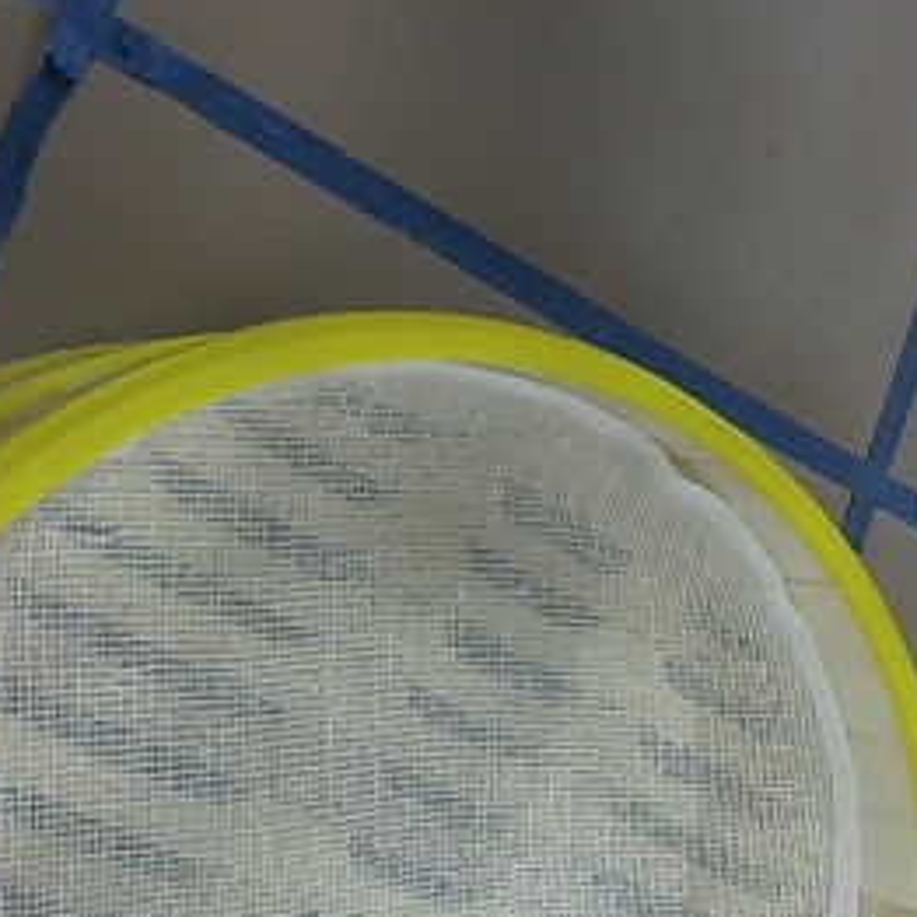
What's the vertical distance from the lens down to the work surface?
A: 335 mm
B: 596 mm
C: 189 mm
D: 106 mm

A

